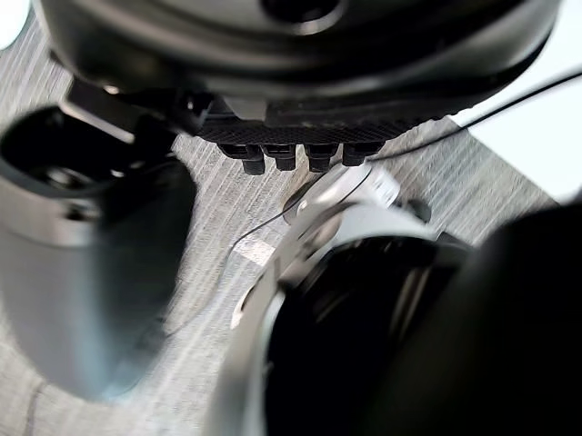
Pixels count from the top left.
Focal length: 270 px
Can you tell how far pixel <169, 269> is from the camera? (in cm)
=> I'd say 6.4 centimetres.
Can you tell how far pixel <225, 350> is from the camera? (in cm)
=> I'd say 75.5 centimetres.
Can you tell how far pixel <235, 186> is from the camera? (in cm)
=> I'd say 64.4 centimetres.
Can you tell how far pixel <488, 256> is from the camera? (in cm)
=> I'd say 7.2 centimetres.
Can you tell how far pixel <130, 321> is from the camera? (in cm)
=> I'd say 7.0 centimetres.
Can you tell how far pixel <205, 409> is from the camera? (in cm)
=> I'd say 80.3 centimetres.
